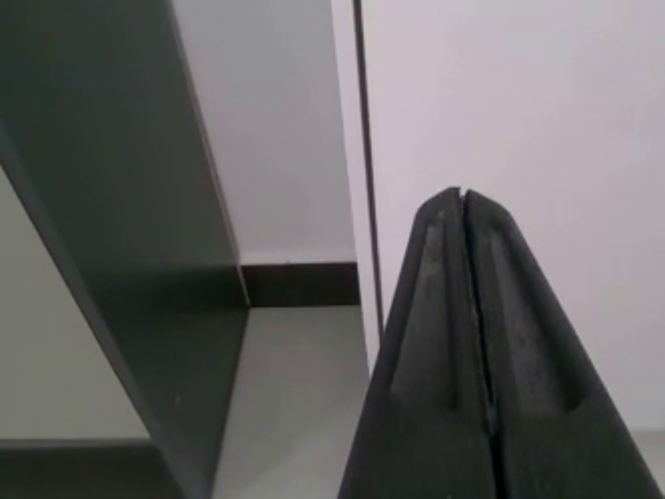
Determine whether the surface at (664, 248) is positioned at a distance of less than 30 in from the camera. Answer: Yes.
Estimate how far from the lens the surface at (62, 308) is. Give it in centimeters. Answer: 48.8
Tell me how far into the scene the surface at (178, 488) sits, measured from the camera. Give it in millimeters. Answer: 681
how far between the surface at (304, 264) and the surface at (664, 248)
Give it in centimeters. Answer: 52.8
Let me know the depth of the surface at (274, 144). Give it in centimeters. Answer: 75.4
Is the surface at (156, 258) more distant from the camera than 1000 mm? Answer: No.
